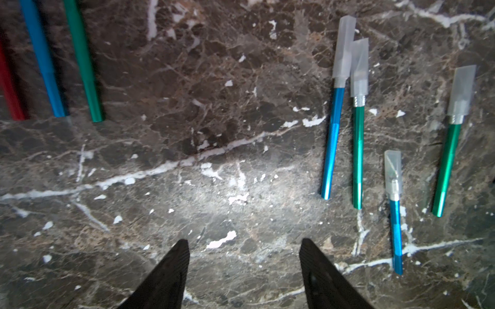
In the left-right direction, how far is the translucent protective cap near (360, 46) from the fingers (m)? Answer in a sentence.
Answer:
The lateral shift required before the jaws line up with the translucent protective cap near (360, 46) is 0.09 m right.
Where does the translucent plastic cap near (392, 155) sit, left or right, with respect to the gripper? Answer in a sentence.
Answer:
Aligning the TCP with the translucent plastic cap near (392, 155) requires a shift to the right.
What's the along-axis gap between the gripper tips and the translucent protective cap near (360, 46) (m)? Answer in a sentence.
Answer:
Along where the gripper points, the separation between its tips and the translucent protective cap near (360, 46) is 0.09 m.
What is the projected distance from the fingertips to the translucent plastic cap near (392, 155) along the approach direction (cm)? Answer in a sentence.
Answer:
Depth-wise, along the approach, the translucent plastic cap near (392, 155) lies in front of the fingers by 8 cm.
